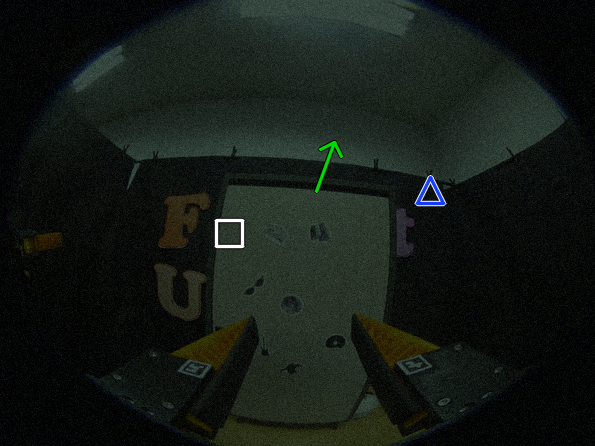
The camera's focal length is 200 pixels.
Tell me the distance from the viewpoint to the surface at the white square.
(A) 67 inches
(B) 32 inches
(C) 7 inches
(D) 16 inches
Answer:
(D) 16 inches
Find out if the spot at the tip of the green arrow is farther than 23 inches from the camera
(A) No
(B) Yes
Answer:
(B) Yes
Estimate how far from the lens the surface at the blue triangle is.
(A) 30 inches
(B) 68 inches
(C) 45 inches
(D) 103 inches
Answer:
(C) 45 inches
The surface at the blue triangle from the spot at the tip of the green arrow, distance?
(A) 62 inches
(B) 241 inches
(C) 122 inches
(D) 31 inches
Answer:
(D) 31 inches
